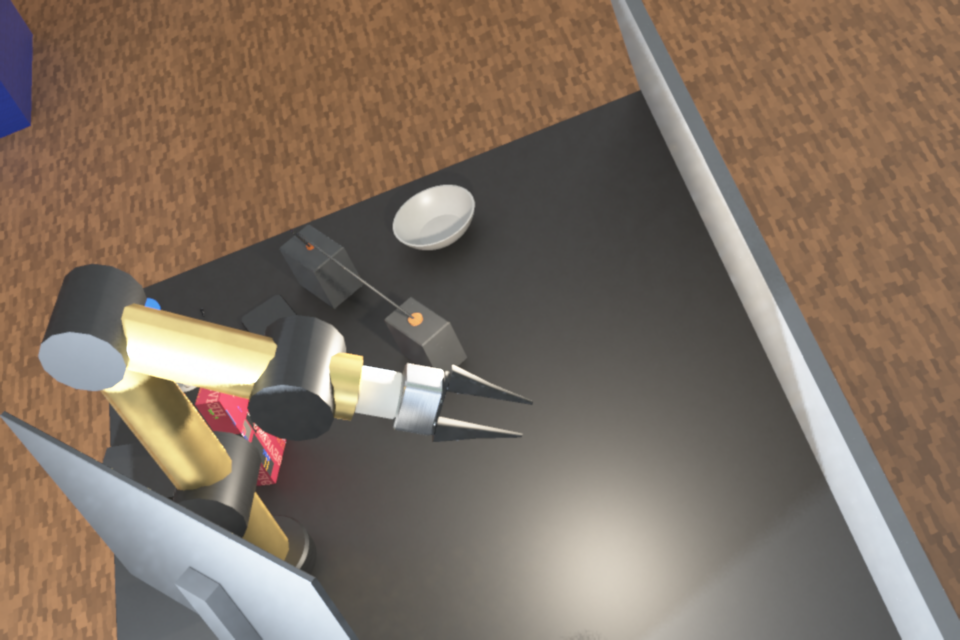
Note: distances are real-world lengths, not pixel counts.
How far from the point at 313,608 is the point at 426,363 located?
0.733 meters

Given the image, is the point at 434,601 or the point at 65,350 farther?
the point at 434,601

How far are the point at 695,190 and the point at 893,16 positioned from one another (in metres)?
1.901

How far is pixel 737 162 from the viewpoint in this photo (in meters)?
3.829

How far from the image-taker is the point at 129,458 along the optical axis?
92.28 inches

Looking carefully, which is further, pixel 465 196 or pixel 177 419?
pixel 465 196

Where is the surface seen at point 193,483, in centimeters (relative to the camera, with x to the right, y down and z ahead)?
(-35.7, 20.4, 203.5)

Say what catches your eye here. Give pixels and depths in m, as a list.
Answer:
- bowl (434, 217): 2.613 m

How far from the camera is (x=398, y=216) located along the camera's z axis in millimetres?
2593

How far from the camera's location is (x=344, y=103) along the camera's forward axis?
14.815 ft

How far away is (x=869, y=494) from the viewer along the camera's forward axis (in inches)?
62.80

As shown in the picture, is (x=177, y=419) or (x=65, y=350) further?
(x=177, y=419)

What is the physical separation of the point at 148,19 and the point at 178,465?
3.438m

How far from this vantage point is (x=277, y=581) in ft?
5.502

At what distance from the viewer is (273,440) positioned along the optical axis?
234.5 cm

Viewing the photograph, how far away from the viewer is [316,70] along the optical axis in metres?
4.673

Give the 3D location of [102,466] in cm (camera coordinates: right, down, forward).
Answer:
(-41.8, 16.2, 181.1)

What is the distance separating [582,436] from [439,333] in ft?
0.873
